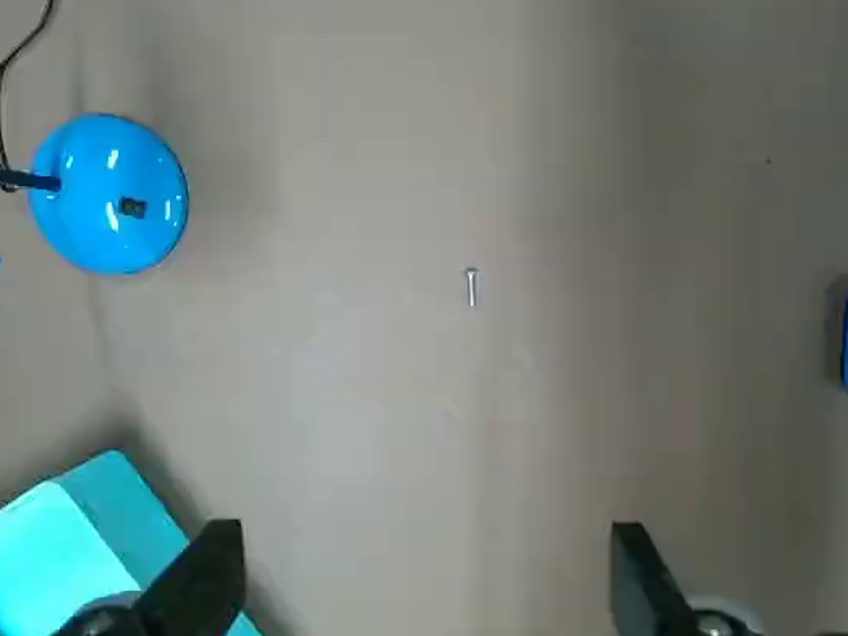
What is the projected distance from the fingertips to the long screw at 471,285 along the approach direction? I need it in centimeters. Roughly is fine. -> That'd be 43 cm.
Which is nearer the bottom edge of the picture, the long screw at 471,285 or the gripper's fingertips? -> The gripper's fingertips are nearer the bottom of the picture than the long screw at 471,285.
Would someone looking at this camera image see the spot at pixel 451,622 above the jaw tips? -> No.
